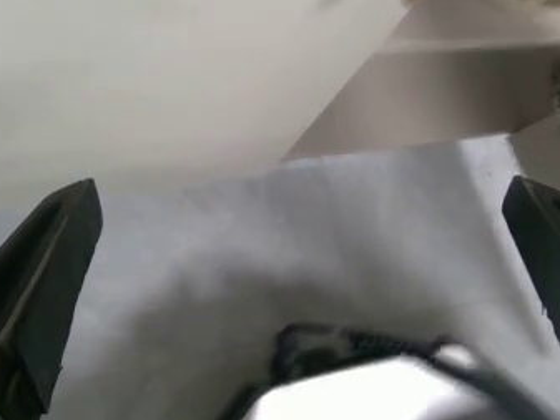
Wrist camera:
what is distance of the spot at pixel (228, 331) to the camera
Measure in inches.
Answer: Somewhere near 30.4 inches.
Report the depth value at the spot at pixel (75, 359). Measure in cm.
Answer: It's roughly 70.9 centimeters from the lens.
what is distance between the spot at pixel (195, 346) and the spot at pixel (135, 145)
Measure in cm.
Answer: The distance is about 37.6 centimeters.
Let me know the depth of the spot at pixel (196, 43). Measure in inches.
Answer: I'd say 12.1 inches.
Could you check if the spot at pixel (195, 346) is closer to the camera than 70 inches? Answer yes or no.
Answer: Yes.
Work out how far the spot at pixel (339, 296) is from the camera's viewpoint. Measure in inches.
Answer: It's 32.5 inches away.
